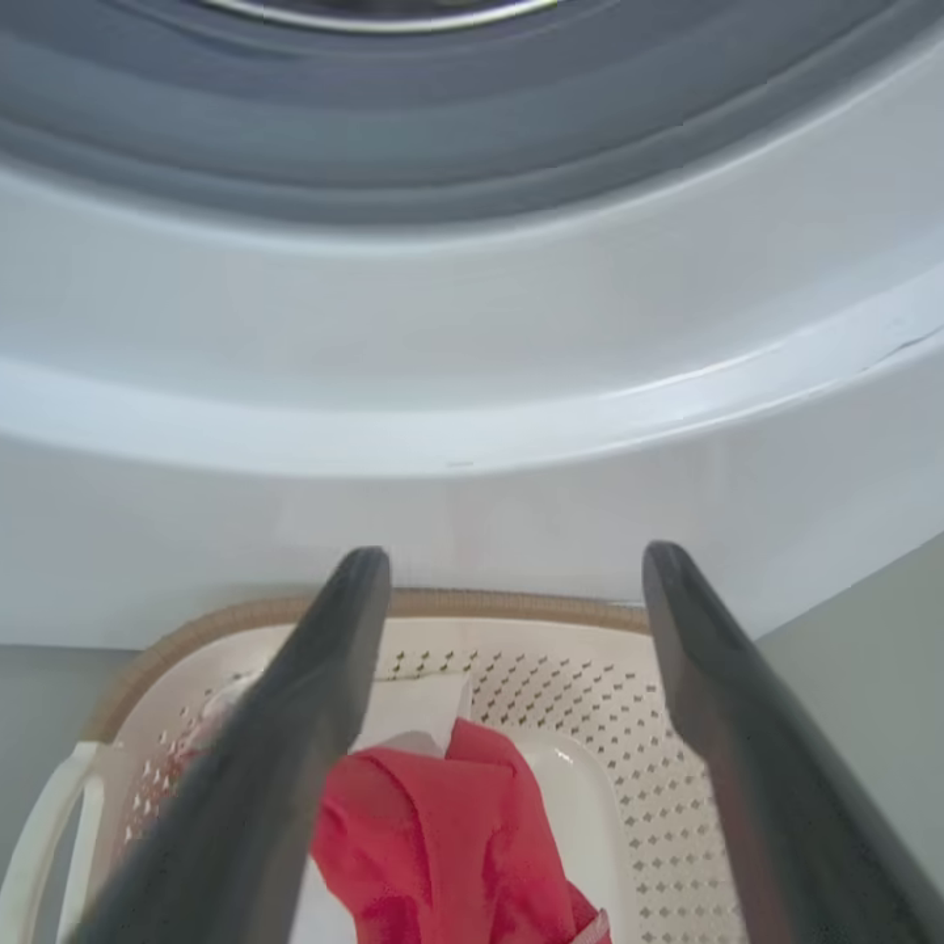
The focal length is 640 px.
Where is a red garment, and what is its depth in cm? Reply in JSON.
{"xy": [437, 856], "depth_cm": 22.8}
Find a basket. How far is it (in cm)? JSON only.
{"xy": [552, 653], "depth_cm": 34.6}
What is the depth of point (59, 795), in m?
0.219
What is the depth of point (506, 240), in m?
0.170
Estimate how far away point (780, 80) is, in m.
0.142
